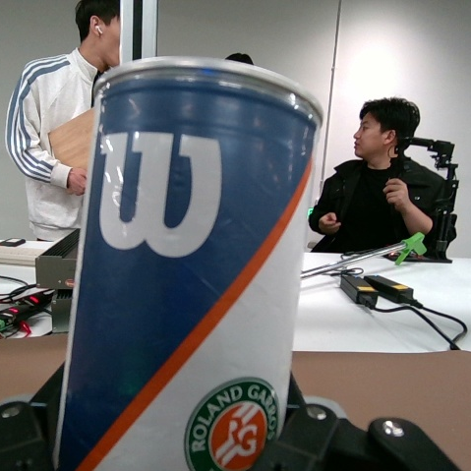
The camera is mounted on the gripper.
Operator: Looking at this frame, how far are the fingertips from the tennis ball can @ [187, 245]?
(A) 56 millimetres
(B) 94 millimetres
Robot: (B) 94 millimetres
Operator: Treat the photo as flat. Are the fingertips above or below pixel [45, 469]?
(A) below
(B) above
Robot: (B) above
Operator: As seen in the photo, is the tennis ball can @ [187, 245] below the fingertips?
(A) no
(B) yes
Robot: (A) no
